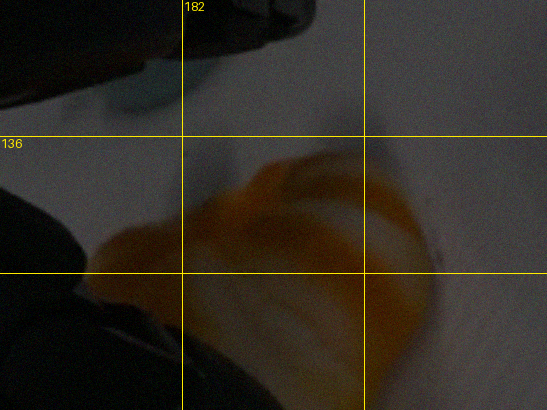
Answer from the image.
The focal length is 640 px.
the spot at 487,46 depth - 22.6 centimeters
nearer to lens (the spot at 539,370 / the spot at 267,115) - the spot at 539,370
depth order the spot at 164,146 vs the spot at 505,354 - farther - the spot at 164,146
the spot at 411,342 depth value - 16.9 centimeters
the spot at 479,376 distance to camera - 15.7 centimeters
